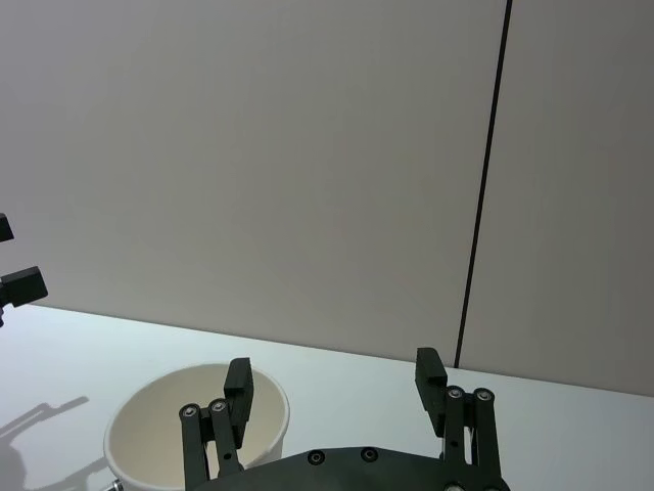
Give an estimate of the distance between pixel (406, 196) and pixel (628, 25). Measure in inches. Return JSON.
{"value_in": 7.9}

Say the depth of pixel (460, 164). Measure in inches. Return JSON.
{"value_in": 13.7}

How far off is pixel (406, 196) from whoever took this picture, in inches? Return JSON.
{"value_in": 14.6}

